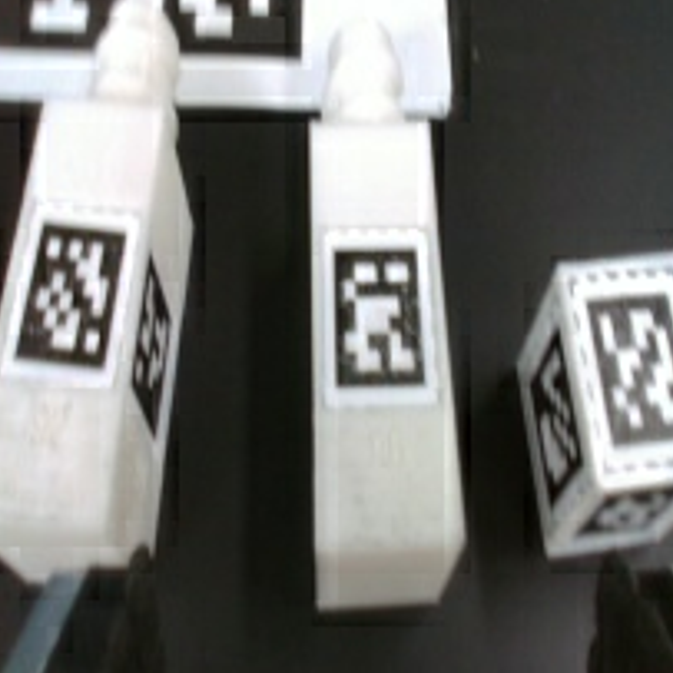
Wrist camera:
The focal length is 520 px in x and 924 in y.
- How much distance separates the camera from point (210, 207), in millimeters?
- The camera is 160 mm from point (210, 207).
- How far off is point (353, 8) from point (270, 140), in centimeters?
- 4.2 cm
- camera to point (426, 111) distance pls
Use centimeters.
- 17.1 cm.
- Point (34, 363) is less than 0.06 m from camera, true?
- No
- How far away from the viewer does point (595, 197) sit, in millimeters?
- Roughly 164 mm.
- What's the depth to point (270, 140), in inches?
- 6.6 in.
